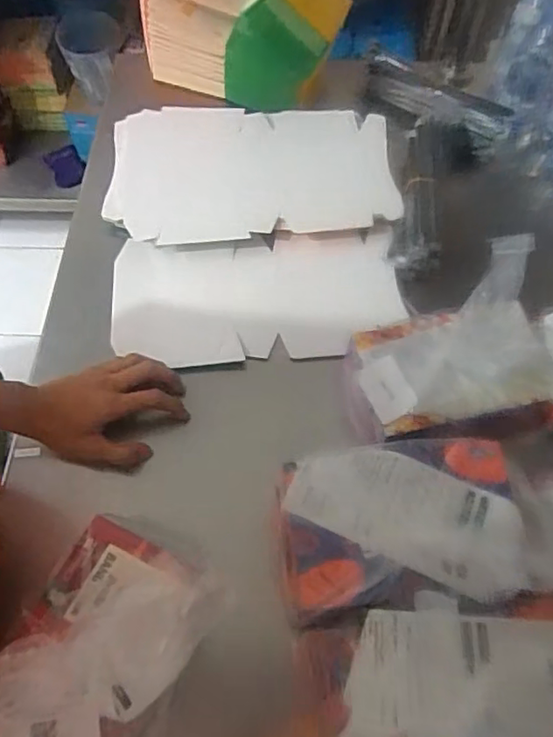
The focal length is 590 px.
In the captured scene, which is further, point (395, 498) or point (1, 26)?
point (1, 26)

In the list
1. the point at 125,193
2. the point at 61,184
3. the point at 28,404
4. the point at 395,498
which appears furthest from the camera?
the point at 61,184

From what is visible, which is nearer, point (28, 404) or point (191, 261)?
point (28, 404)

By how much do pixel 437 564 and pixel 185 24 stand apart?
2.322ft

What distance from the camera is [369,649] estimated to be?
0.40 metres

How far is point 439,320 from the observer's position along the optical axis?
58.5 cm

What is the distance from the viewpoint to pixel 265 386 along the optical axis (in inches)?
24.98

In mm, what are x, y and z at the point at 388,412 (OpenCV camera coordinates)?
(102, 40, 535)

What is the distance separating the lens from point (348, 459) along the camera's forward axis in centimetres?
46.4

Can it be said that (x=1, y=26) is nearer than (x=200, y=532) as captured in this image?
No

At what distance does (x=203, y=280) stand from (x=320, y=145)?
0.24m

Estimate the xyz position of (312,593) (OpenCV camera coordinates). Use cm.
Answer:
(2.6, 16.1, 42.3)

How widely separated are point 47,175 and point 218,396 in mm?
1458

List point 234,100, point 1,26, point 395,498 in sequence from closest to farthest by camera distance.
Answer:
point 395,498 < point 234,100 < point 1,26

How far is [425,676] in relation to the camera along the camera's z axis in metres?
0.39

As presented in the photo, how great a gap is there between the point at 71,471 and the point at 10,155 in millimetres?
1519

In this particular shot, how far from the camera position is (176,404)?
58.7 cm

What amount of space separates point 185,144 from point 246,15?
6.54 inches

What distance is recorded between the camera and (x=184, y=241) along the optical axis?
2.256 ft

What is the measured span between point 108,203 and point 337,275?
292 millimetres

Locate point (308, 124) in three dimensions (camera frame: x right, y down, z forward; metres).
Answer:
(0.042, -0.320, 0.772)

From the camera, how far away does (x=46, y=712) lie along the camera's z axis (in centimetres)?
42.9

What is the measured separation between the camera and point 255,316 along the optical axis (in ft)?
2.17
